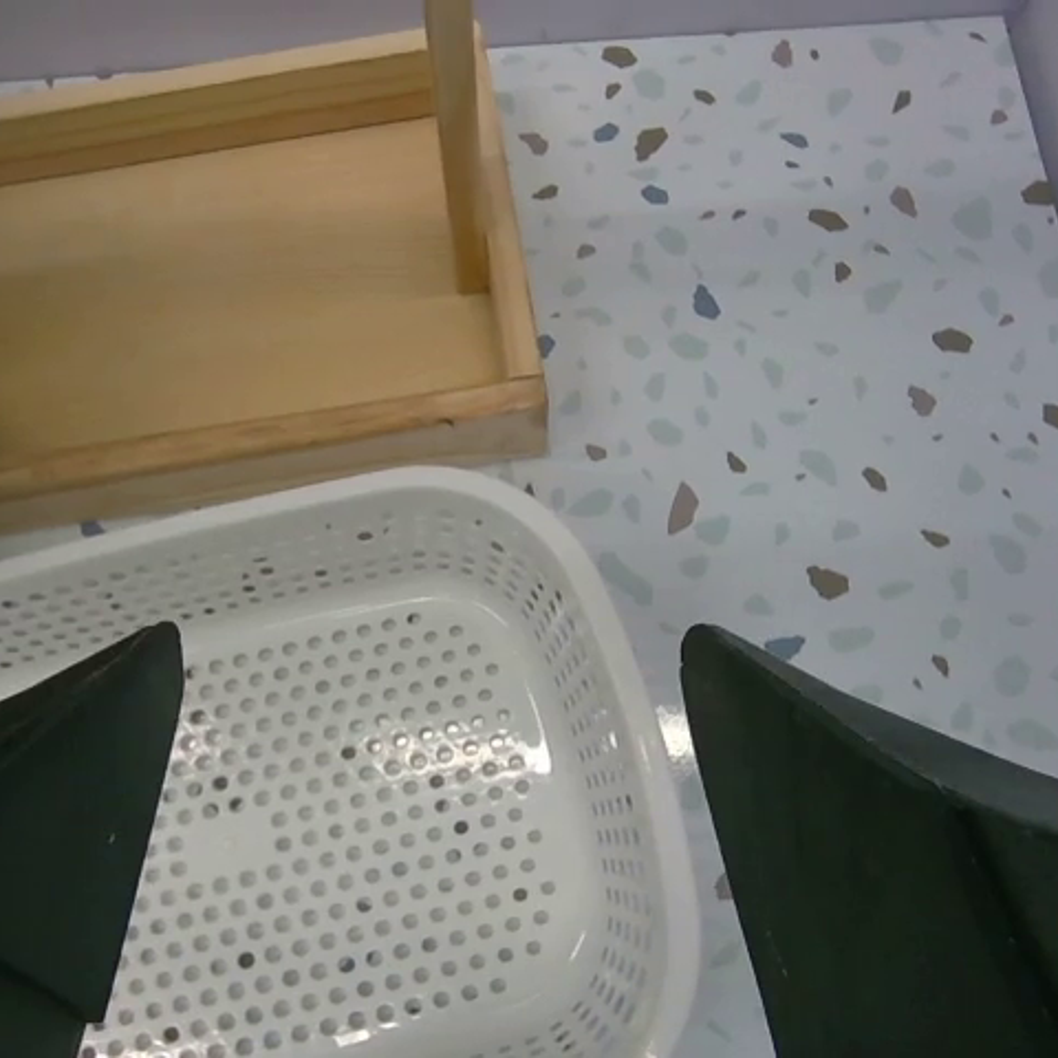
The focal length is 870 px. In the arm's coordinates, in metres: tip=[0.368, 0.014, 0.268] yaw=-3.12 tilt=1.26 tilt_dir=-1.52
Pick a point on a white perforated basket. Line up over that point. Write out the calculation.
White perforated basket: pixel (417, 854)
Spot straight below the gripper: (491, 795)
Offset right in the picture ≈ -0.032 m
Offset up in the picture ≈ -0.024 m
Picture right, in the arm's axes = (cos(yaw), sin(yaw)) = (cos(-3.12), sin(-3.12)) = (-1.000, -0.022)
Picture up, in the arm's axes = (-sin(yaw), cos(yaw)) = (0.022, -1.000)
Move = offset right × picture right + offset up × picture up = -0.032 × (-1.000, -0.022) + (-0.024) × (0.022, -1.000) = (0.031, 0.025) m
New position = tip + move = (0.368, 0.014) + (0.031, 0.025) = (0.399, 0.039) m
Distance to move = √(0.031² + 0.025²) = 0.040 m
Lined up already (within 0.02 m)? 0.040 ≥ 0.02, so no
